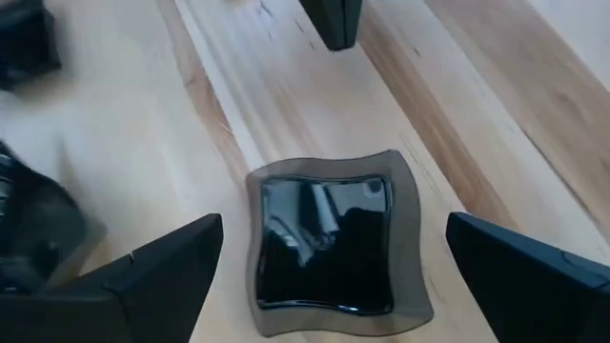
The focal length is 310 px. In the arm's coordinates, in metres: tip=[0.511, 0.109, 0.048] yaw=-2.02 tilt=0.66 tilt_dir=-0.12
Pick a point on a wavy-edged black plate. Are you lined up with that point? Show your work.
Wavy-edged black plate: pixel (331, 242)
Going straight down, the gripper lands at: (353, 232)
Gap right in the image ≈ -0.010 m
Gap up in the image ≈ -0.005 m
Image right, in the arm's axes = (cos(yaw), sin(yaw)) = (cos(-2.02), sin(-2.02)) = (-0.434, -0.901)
Image up, in the arm's axes = (-sin(yaw), cos(yaw)) = (0.901, -0.434)
Move = gap right * image right + gap up * image up = -0.010 * (-0.434, -0.901) + (-0.005) * (0.901, -0.434) = (0.000, 0.011) m
New position = tip + move = (0.511, 0.109) + (0.000, 0.011) = (0.511, 0.120) m
Length of the move = sqrt(0.000^2 + 0.011^2) = 0.011 m
Lined up (within 0.02 m)? 0.011 < 0.02, so yes
